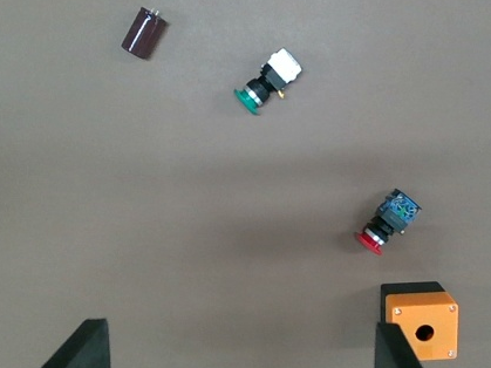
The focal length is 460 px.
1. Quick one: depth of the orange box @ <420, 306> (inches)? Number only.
20.8
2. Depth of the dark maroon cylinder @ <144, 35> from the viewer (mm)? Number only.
508
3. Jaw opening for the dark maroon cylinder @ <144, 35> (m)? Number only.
0.033
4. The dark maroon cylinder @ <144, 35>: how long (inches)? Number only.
2.1
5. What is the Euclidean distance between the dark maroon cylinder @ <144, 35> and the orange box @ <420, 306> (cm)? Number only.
44.3
